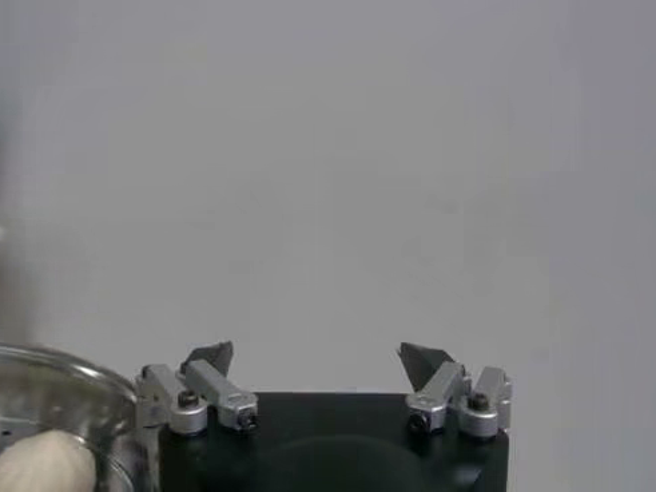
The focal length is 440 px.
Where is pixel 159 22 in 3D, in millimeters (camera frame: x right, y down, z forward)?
(-280, -371, 704)

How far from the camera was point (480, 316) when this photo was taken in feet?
1.322

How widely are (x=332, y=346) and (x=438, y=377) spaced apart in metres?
0.312

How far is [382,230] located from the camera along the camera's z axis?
46.5cm

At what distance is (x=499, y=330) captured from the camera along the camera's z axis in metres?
0.393

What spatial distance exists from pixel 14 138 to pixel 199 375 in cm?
104.7

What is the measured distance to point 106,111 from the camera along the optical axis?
762 millimetres

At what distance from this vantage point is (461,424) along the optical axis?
155 millimetres

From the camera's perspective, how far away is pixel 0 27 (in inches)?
39.84

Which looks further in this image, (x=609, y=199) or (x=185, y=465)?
(x=609, y=199)

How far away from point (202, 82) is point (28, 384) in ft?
1.502

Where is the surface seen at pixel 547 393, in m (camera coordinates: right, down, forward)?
(0.177, 0.120, 0.366)

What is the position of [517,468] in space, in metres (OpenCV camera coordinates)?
(0.157, 0.185, 0.372)

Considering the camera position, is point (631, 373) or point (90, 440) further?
point (90, 440)

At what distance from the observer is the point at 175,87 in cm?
66.8

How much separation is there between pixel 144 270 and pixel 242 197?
0.728 ft

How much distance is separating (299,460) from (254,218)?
45.0 cm

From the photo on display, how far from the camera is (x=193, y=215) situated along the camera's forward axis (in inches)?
24.46

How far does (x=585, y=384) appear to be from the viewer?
1.154 ft

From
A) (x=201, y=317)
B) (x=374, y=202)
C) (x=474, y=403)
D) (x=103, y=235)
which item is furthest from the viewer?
(x=103, y=235)

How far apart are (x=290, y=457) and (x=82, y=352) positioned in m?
0.743

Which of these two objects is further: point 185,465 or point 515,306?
point 515,306

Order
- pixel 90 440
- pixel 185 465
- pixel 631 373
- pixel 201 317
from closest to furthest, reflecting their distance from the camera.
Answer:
pixel 185 465 → pixel 631 373 → pixel 90 440 → pixel 201 317
